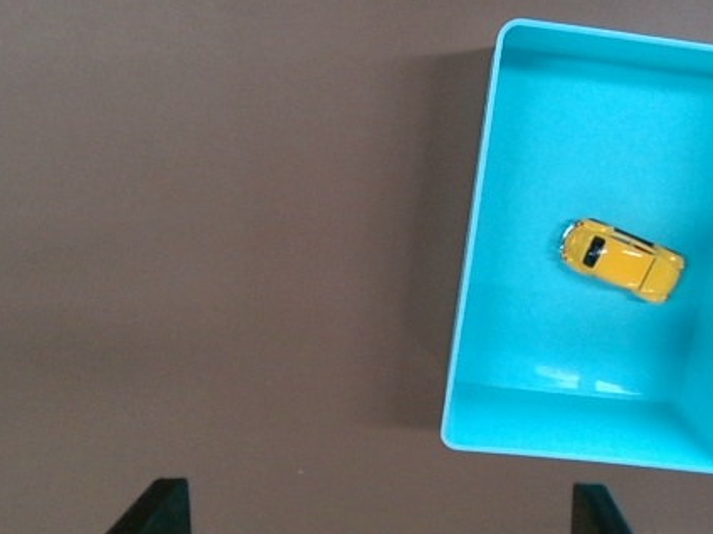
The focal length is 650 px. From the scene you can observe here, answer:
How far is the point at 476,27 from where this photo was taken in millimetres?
513

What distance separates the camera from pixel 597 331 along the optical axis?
0.572 m

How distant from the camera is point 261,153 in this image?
55.4cm

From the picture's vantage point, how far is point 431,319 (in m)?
0.581

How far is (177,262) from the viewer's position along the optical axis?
58.5cm

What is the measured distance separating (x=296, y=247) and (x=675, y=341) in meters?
0.352

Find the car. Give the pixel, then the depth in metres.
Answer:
(623, 259), 0.515 metres

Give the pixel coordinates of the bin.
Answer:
(468,291)

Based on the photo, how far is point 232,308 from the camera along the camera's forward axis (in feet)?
1.944

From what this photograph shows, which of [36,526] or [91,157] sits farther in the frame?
[36,526]

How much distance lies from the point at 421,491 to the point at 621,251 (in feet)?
0.983

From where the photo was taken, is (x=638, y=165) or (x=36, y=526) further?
(x=36, y=526)

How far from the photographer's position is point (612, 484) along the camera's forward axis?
2.003ft

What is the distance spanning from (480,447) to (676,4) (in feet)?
1.273

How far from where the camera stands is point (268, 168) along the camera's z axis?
1.828 ft

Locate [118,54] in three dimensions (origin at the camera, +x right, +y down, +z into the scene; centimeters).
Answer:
(-19.0, -17.1, 54.3)

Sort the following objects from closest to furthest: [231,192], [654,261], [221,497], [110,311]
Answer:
[654,261], [231,192], [110,311], [221,497]

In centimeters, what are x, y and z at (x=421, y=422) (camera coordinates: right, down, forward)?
(6.1, 14.6, 60.8)

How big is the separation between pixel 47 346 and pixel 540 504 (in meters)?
0.483
